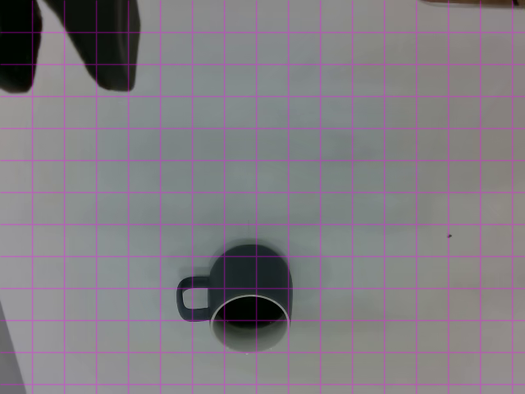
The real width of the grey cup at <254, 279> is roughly 10.2 cm.
